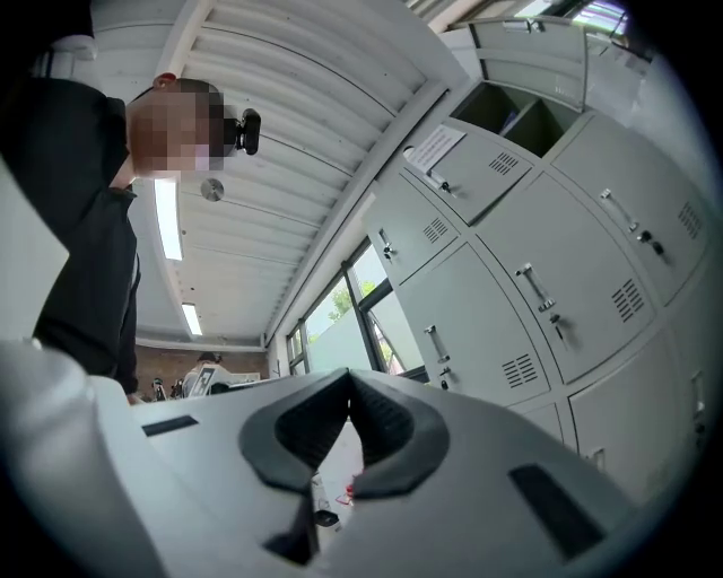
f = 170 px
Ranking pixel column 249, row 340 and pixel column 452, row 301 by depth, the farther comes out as pixel column 249, row 340.
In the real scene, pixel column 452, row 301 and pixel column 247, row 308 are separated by 11.6 feet, point to point.
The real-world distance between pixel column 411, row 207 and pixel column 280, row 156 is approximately 4.8 feet.
